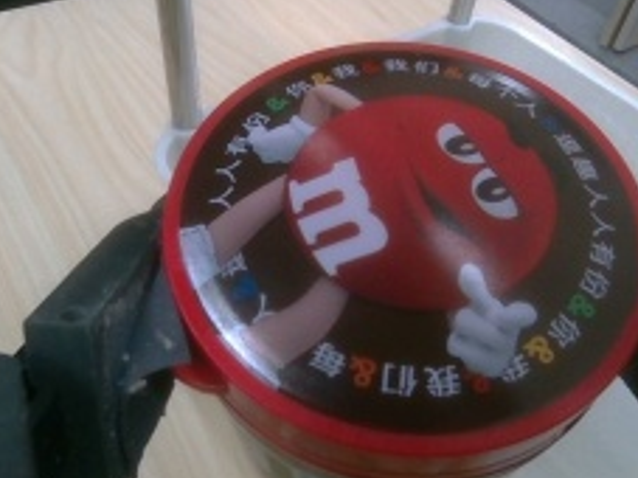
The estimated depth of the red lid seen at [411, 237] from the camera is 7.8 cm.
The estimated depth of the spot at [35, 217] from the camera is 31.1 cm.
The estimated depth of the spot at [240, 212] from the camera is 8.1 cm.
